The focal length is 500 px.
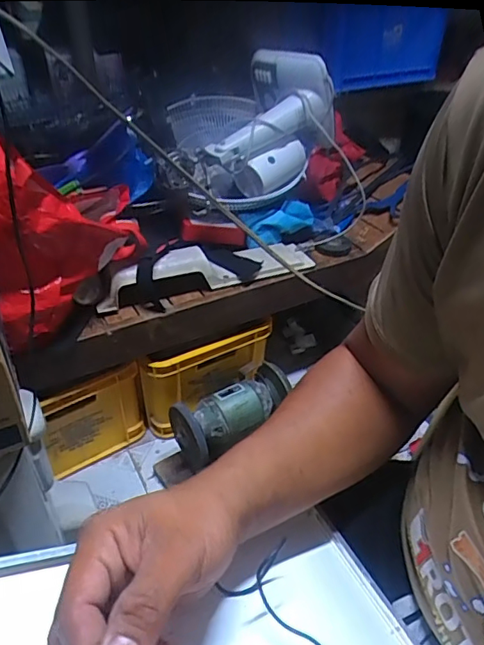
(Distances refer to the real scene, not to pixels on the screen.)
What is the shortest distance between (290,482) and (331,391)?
9.4cm

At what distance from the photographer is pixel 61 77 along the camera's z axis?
1.19m

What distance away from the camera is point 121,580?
27.1 centimetres

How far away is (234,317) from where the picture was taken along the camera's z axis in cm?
120.1

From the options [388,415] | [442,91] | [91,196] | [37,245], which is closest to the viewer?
[388,415]

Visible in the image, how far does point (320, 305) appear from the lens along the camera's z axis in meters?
1.58

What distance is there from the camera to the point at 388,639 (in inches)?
14.76

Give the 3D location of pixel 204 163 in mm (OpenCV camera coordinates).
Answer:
(-87, -368, 1160)

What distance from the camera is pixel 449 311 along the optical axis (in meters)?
0.32

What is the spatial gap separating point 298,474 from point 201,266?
81.3 centimetres

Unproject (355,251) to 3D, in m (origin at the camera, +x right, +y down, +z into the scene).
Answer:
(0.294, -0.183, 1.299)

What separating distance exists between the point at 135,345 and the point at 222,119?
2.395 ft

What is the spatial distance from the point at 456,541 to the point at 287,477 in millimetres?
117

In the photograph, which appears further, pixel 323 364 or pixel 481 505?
pixel 323 364

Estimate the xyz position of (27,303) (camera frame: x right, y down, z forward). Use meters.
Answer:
(-0.385, -0.034, 0.899)

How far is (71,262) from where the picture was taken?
0.93 metres

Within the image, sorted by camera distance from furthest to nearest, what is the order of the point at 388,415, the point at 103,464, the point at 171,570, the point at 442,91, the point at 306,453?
the point at 442,91 > the point at 103,464 > the point at 388,415 > the point at 306,453 > the point at 171,570

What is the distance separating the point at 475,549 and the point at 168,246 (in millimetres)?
961

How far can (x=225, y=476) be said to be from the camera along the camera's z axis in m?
0.33

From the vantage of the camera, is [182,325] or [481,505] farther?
[182,325]

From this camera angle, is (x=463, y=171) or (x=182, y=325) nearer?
(x=463, y=171)

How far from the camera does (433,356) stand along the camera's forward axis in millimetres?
377

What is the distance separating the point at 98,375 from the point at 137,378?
13.3 centimetres
